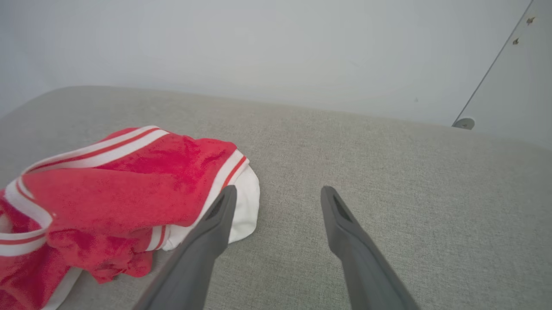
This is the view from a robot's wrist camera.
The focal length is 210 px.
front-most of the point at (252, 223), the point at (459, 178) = The point at (252, 223)
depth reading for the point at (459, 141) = 31.2 cm
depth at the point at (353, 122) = 34.9 cm
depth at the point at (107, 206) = 14.2 cm
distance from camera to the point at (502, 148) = 30.2 cm
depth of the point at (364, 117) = 36.3 cm
